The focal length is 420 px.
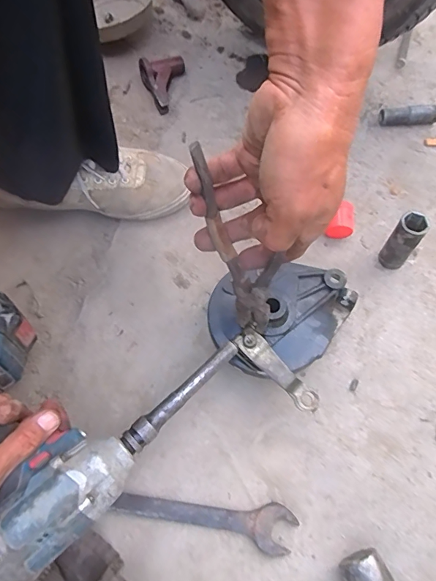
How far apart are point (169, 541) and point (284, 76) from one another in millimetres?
400

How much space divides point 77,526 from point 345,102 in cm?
34.4

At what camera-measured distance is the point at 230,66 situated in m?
0.67

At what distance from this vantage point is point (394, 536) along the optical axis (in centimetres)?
39.3

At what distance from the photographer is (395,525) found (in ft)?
1.30

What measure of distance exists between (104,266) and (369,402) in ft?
1.13

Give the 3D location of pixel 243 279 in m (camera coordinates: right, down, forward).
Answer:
(0.022, -0.009, 0.373)

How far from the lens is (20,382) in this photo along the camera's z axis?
473 millimetres

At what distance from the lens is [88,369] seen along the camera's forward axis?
47.2 centimetres

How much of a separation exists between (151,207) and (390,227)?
298mm

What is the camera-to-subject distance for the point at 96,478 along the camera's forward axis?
0.33 m

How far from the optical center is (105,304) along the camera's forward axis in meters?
0.50

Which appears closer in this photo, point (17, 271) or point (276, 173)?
point (276, 173)

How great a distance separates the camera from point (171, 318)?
0.49m

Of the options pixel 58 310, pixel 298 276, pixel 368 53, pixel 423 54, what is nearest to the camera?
pixel 368 53

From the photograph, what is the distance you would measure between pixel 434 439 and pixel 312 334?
161 mm

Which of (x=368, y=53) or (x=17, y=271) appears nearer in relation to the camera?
(x=368, y=53)

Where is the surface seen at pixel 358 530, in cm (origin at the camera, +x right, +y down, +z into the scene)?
(13.1, 22.4, 39.6)

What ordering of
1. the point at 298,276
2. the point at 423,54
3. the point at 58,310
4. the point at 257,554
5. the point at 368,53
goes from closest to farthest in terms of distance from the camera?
1. the point at 368,53
2. the point at 257,554
3. the point at 298,276
4. the point at 58,310
5. the point at 423,54

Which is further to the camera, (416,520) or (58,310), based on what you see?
(58,310)

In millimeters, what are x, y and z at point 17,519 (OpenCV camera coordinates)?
(-149, 170, 314)

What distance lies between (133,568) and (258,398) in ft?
0.64

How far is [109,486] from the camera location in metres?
0.34
